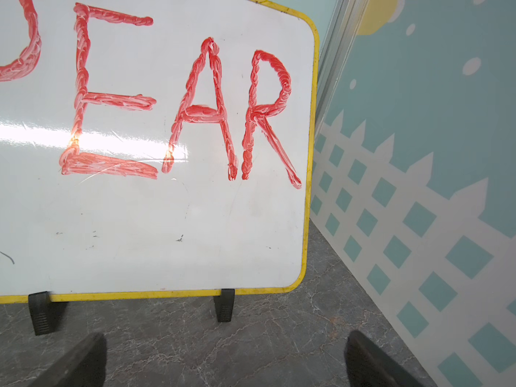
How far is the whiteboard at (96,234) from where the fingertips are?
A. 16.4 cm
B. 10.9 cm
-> A.
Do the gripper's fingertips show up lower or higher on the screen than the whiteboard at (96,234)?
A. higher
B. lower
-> B.
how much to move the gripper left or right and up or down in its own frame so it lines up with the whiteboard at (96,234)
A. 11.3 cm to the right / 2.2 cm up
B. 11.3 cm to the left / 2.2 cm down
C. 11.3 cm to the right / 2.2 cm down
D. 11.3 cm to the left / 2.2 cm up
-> B.
